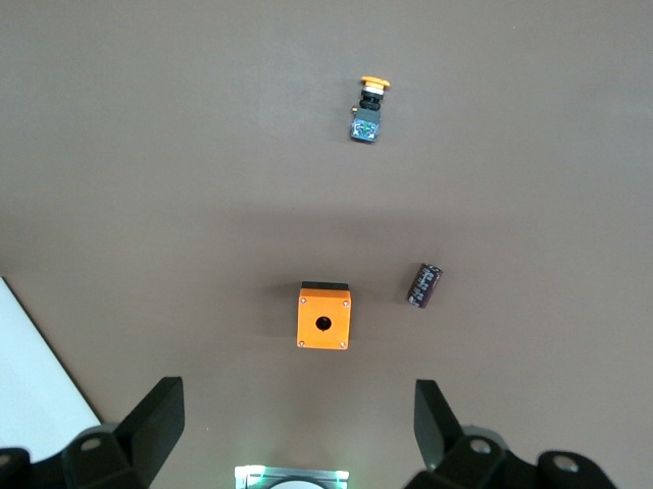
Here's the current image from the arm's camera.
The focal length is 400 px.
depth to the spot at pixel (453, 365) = 63.9cm.
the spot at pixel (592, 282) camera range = 60.4cm.
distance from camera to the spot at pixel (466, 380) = 64.6cm.
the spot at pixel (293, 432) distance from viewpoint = 67.1cm.
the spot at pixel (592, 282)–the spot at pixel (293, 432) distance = 54.0cm.
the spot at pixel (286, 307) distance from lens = 61.1cm.
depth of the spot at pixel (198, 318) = 61.6cm.
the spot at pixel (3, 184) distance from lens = 56.1cm.
